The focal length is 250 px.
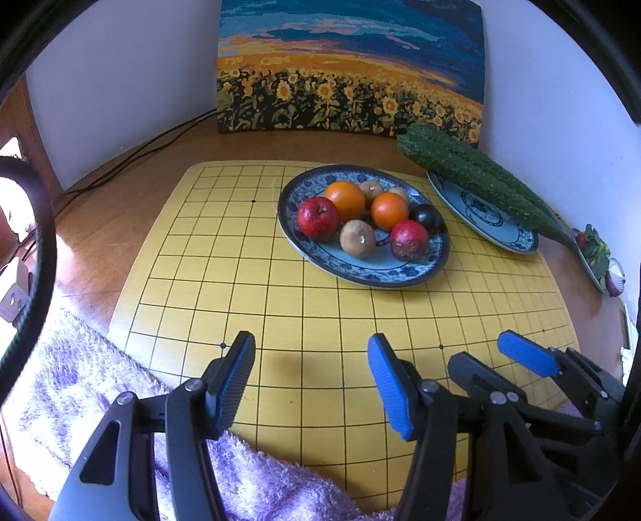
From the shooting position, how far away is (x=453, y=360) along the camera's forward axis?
0.116 meters

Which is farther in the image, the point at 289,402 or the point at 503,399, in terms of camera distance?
the point at 289,402

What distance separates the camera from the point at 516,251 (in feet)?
0.609

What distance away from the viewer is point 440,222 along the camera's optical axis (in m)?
0.186

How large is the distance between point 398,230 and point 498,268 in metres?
0.134

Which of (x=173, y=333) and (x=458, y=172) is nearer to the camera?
(x=173, y=333)

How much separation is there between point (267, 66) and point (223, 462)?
1.431 ft

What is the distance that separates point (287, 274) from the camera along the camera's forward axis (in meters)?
0.169

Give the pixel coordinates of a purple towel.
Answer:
[80, 400]

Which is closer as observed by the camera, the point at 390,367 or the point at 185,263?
the point at 390,367

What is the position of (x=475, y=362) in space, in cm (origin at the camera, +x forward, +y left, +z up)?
(10.2, -8.8, -4.7)

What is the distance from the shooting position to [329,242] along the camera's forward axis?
7.21 inches

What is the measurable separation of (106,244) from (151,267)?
0.077 metres

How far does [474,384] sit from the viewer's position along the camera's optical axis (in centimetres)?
9.7

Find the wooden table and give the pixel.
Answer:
(100, 228)

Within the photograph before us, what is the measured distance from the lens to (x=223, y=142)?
299 millimetres

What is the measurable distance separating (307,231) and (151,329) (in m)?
0.125

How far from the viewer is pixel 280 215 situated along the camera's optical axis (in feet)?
0.589

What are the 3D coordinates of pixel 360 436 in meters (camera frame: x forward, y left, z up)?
(0.110, -0.027, -0.088)

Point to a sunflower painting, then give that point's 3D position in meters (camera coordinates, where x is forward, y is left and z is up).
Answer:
(348, 72), at (0.280, -0.060, 0.310)
